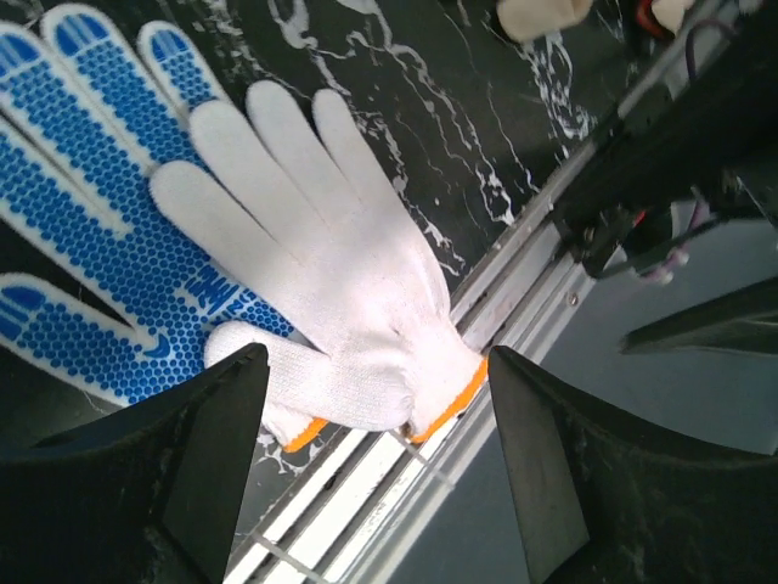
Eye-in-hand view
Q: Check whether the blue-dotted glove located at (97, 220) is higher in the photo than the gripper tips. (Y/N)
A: Y
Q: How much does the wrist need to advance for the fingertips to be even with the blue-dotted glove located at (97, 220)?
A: 7.2 centimeters
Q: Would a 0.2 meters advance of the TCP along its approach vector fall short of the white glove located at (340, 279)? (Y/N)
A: N
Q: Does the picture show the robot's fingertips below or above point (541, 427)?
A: above
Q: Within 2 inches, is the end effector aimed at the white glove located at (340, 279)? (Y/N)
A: N
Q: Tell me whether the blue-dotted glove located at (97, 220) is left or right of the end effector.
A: left
